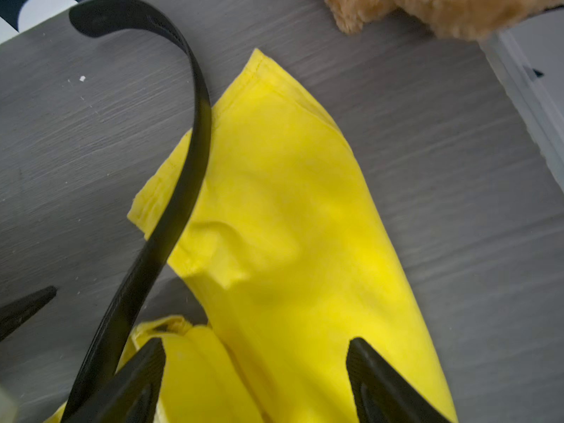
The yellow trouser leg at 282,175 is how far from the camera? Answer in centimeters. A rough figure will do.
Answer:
~22 centimeters
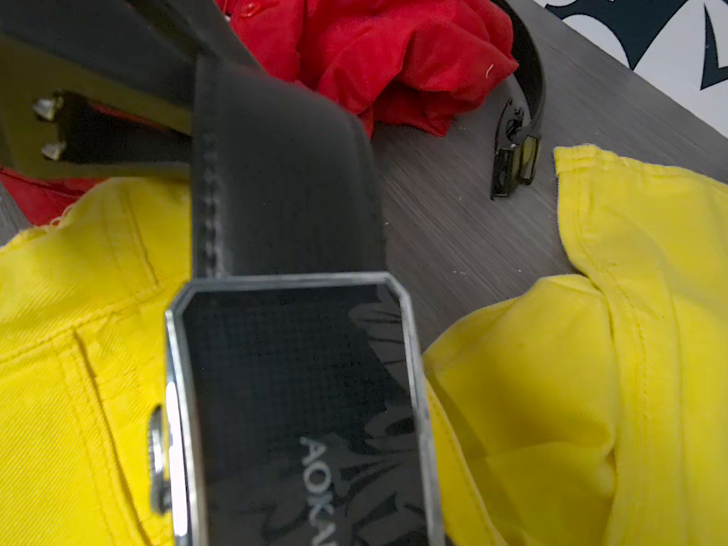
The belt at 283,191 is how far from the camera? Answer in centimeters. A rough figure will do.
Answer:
~8 centimeters
